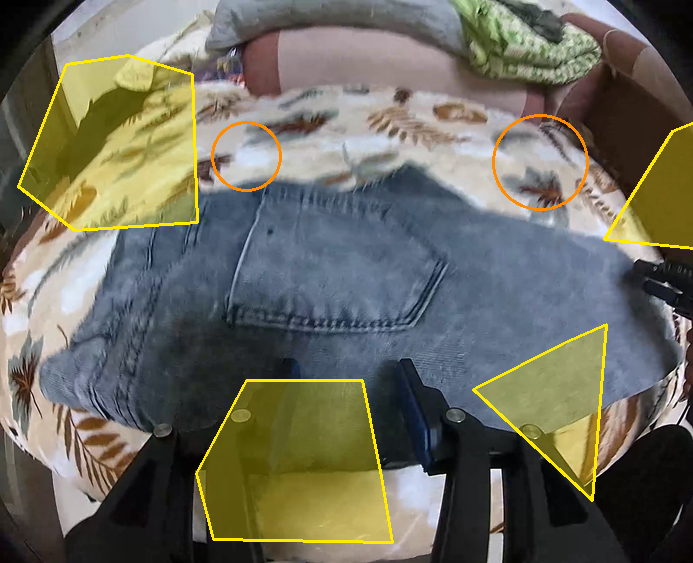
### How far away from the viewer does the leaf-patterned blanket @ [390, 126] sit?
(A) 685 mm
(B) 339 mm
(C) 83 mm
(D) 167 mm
B

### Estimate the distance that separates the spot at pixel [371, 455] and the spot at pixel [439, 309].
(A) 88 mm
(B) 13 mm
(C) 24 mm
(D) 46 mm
A

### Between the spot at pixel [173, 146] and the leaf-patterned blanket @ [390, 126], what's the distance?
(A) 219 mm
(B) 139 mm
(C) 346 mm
C

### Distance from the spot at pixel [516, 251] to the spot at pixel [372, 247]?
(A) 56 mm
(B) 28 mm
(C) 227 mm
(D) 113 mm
D

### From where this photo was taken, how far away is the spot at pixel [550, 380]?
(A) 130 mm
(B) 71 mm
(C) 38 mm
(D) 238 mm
A

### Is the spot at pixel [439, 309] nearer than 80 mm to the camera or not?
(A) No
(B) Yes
A

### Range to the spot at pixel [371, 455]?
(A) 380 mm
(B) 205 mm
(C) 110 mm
C

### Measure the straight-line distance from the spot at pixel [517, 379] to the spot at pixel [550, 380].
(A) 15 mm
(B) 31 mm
B

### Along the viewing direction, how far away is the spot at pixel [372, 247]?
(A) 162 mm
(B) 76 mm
A

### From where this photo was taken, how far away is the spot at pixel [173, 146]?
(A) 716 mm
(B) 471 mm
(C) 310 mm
C

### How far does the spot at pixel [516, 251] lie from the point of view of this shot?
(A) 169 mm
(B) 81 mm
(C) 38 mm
A

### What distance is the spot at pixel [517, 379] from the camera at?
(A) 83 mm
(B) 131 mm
B

